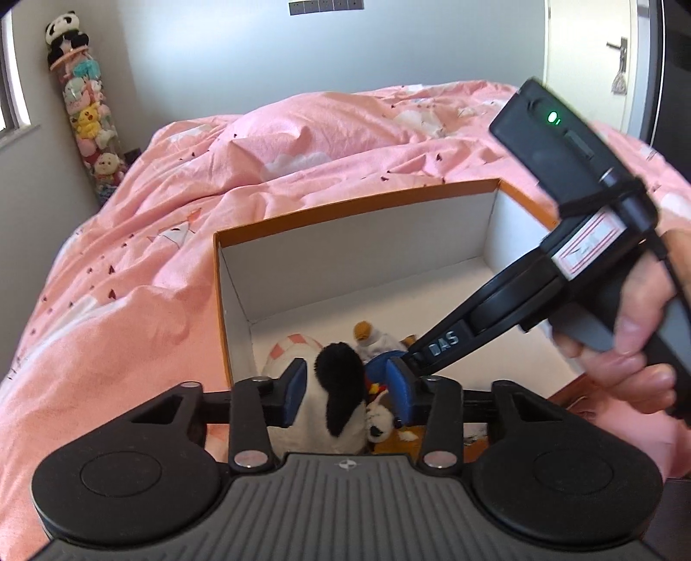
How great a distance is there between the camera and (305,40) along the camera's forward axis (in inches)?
57.65

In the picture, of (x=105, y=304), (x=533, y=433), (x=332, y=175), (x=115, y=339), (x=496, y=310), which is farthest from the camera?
(x=332, y=175)

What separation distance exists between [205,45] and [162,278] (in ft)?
5.974

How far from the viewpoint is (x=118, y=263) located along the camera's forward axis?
36.1cm

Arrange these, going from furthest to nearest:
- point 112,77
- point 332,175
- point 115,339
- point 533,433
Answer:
point 112,77, point 332,175, point 115,339, point 533,433

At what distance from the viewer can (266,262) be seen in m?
0.285

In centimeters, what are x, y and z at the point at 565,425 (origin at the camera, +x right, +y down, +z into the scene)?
(5.5, 3.4, 6.1)

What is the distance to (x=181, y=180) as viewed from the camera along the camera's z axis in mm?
530

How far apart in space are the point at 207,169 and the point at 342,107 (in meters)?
0.304

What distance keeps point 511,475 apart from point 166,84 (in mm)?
2164

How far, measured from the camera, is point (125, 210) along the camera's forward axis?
497mm

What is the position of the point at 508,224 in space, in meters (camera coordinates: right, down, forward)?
(0.181, -0.071, 0.325)

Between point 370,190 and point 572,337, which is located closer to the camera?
point 572,337

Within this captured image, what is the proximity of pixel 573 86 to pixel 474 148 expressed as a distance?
2131mm

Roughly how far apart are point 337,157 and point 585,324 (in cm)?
57.1

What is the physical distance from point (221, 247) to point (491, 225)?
296mm

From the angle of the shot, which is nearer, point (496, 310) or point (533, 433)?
point (533, 433)

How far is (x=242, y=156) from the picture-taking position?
0.564 meters

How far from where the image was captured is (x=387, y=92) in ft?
3.399

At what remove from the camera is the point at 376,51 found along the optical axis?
1584 millimetres

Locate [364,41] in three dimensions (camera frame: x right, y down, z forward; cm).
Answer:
(10.8, -149.6, 153.0)

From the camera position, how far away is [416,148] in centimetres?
53.4

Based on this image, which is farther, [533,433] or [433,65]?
[433,65]
